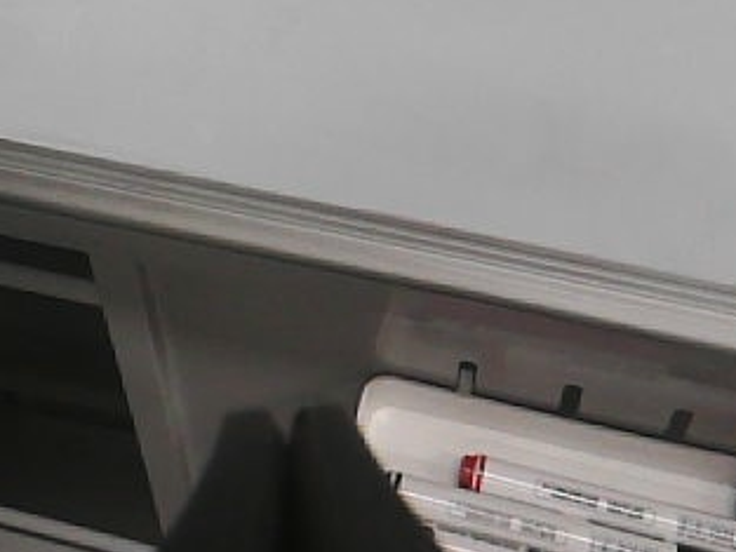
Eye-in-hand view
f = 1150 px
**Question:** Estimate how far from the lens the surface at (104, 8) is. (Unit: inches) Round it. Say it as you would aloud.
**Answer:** thirteen inches

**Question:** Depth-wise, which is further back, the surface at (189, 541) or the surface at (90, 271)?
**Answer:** the surface at (90, 271)

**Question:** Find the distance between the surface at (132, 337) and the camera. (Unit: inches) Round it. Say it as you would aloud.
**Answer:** nineteen inches

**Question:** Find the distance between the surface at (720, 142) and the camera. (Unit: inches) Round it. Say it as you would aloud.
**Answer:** twelve inches

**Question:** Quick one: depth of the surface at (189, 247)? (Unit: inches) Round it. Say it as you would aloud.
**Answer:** fourteen inches

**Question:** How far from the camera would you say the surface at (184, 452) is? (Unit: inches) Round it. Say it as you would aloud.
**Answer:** twenty-two inches

